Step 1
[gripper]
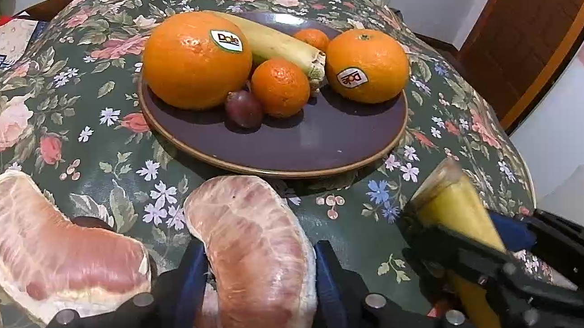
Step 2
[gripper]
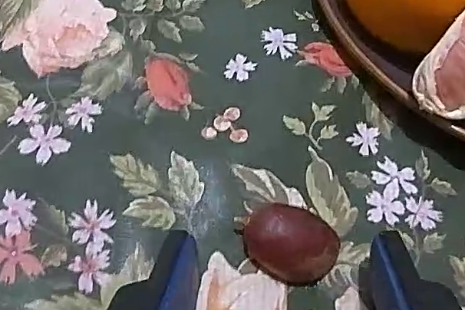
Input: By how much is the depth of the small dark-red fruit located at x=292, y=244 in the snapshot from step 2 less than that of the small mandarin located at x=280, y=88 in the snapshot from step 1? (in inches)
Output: 1.2
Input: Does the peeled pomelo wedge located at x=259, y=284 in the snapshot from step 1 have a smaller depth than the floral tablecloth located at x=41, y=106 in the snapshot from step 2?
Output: yep
